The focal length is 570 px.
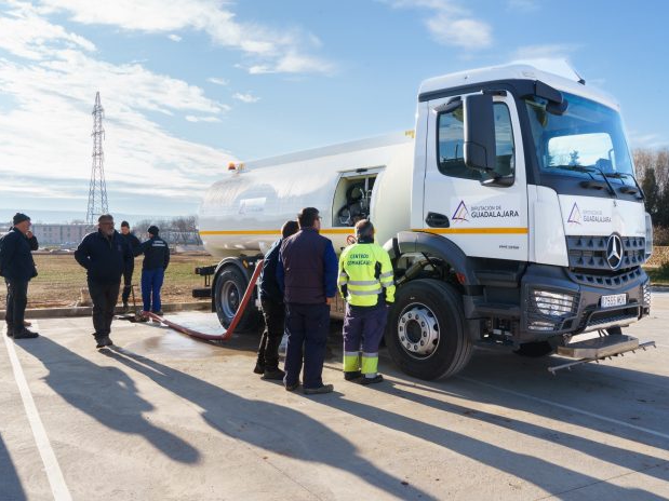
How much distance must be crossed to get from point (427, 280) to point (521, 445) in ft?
6.99

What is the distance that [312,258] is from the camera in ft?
18.7

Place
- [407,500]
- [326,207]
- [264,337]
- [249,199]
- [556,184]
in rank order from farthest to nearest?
[249,199] > [326,207] > [264,337] > [556,184] > [407,500]

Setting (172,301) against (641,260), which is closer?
(641,260)

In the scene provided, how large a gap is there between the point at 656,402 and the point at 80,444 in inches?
206

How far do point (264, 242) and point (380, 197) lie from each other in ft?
8.67

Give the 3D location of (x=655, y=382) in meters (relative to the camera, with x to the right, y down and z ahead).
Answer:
(3.60, 1.49, 6.42)

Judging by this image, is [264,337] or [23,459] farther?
[264,337]

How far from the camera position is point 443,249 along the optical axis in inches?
231

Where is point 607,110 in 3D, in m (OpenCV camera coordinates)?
(2.99, -1.53, 6.26)

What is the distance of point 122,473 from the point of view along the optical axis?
378cm

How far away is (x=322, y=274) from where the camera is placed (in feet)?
18.8

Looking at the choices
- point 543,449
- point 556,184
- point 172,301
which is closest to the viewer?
point 543,449

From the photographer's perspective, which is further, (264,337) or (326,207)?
(326,207)

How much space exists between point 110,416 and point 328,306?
222 cm

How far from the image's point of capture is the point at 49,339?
8544 millimetres

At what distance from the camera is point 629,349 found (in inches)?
229

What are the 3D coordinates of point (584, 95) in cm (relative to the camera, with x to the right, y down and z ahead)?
(262, -163, 601)

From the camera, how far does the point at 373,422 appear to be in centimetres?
481

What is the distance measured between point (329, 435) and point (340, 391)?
1.34 meters

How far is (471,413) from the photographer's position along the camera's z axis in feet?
16.8

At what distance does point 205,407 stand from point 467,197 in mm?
3249

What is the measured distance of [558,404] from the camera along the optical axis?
5486 millimetres
